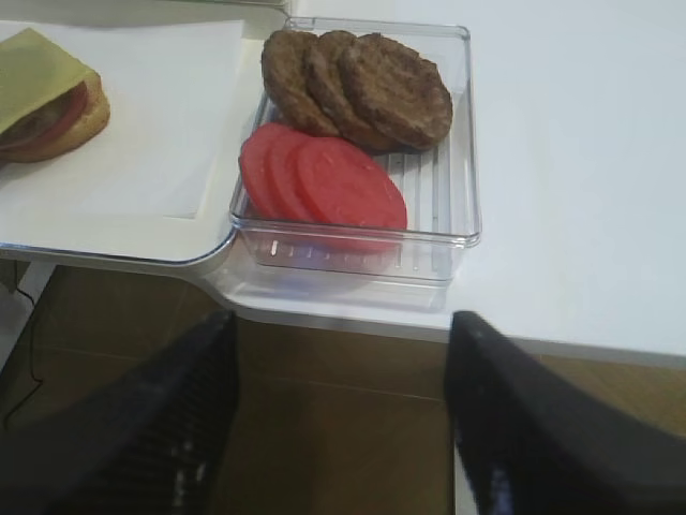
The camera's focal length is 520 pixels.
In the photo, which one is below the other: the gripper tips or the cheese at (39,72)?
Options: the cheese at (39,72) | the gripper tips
the gripper tips
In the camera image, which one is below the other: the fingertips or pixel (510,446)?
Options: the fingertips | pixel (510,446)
pixel (510,446)
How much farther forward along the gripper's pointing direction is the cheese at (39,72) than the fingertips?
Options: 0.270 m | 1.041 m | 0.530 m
0.270 m
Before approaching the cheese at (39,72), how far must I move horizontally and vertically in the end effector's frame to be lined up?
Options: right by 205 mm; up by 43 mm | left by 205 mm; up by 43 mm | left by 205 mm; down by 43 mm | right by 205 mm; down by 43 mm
left by 205 mm; up by 43 mm
